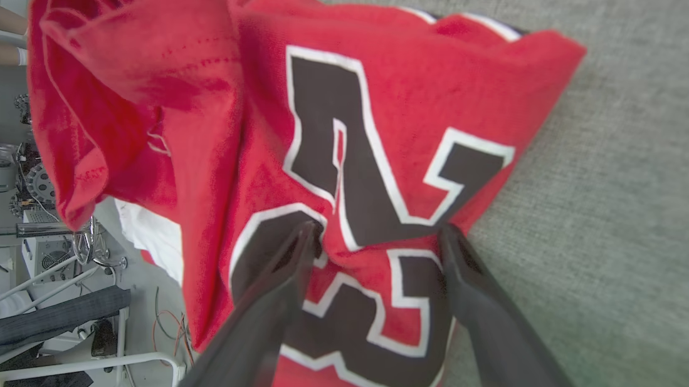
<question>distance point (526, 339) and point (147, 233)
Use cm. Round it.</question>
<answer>19 cm.</answer>
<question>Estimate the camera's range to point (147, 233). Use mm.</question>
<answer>174 mm.</answer>
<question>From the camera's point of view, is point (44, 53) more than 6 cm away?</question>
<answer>Yes.</answer>
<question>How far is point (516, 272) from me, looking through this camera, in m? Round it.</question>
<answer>0.08 m.</answer>
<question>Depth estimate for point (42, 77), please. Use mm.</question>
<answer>131 mm.</answer>
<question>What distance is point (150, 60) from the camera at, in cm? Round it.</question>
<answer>9 cm.</answer>
